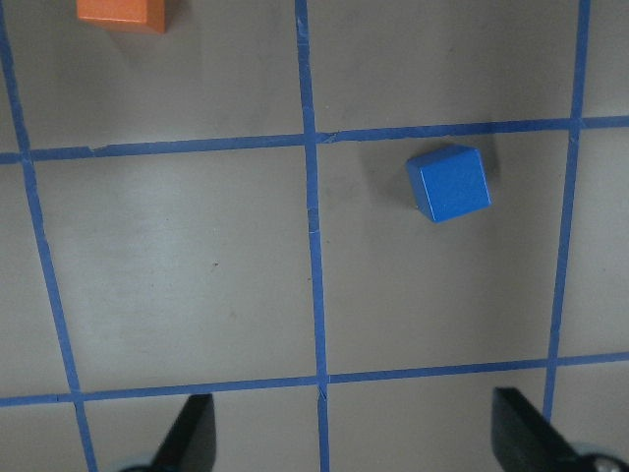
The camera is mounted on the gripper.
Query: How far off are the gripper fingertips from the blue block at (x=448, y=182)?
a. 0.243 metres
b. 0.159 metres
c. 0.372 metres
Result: a
